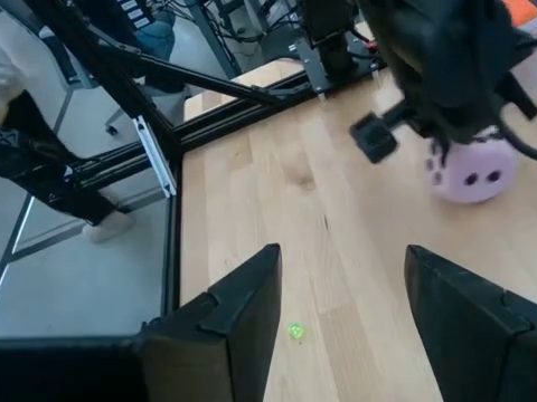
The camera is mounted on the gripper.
Question: Determine the axial distance between the fingertips and the pink die. Reply in plain English.
Answer: The forward distance from the fingertips along the gripper's axis to the pink die is 12.1 inches.

Question: Where does the pink die sit, left or right, with respect to the gripper? Reply in plain English.
Answer: The lateral correction needed for the pink die is to the right.

